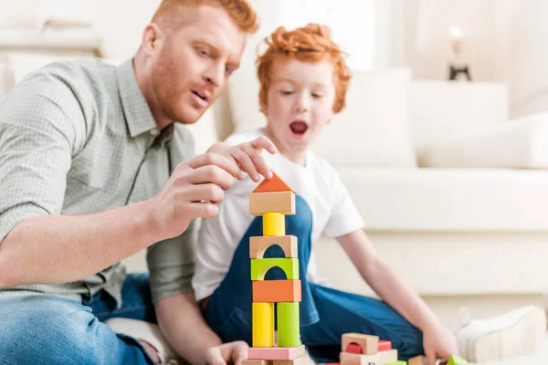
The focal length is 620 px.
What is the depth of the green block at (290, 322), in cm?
78.8
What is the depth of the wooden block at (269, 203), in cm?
78.8
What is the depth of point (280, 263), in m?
0.80
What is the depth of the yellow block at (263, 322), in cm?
78.6
